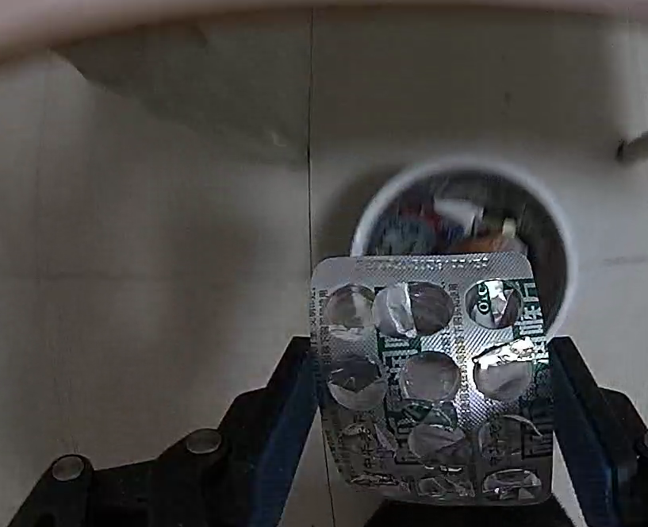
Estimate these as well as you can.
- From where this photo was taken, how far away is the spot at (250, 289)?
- 78.6 centimeters.
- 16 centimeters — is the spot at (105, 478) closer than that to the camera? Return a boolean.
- True
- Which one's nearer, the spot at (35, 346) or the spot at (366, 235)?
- The nearer one is the spot at (366, 235).
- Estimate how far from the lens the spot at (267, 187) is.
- Close to 77.4 centimeters.
